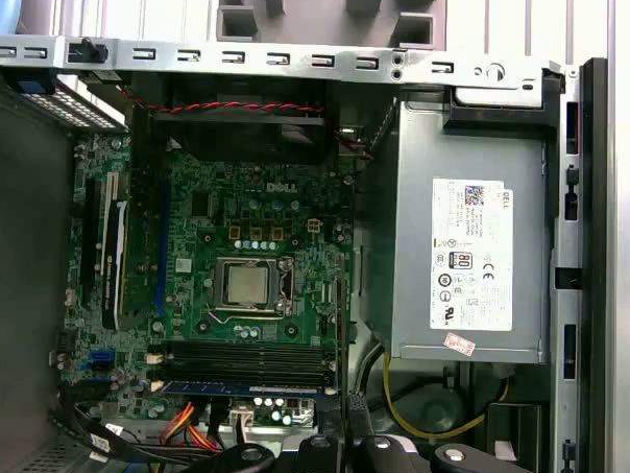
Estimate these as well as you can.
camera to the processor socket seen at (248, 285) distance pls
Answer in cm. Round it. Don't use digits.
thirty-five centimetres
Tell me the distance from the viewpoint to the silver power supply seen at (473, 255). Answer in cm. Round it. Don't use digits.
twenty-one centimetres
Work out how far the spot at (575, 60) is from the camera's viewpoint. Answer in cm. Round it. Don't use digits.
thirty-eight centimetres
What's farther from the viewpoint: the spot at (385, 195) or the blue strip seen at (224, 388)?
the blue strip seen at (224, 388)
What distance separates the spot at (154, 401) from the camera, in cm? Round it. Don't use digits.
thirty-four centimetres
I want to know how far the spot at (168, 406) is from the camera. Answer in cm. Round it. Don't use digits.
thirty-four centimetres
